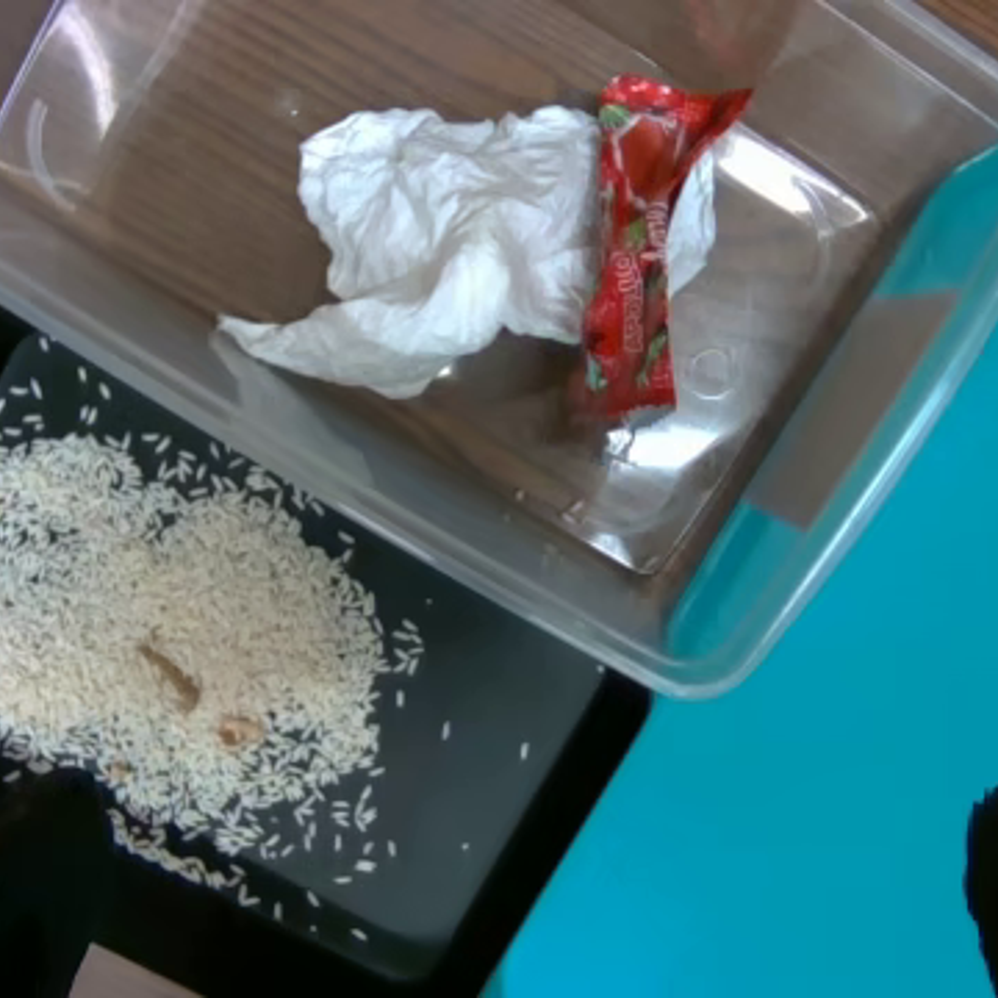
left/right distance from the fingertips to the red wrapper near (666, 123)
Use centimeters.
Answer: Right by 4 cm
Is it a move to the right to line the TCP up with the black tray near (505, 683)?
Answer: No
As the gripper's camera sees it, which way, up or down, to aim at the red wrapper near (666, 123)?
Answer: Up
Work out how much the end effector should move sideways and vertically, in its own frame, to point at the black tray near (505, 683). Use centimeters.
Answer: Left by 1 cm, down by 14 cm
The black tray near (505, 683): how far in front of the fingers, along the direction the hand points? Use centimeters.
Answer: 21 cm
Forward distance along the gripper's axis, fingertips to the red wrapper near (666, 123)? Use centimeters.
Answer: 25 cm
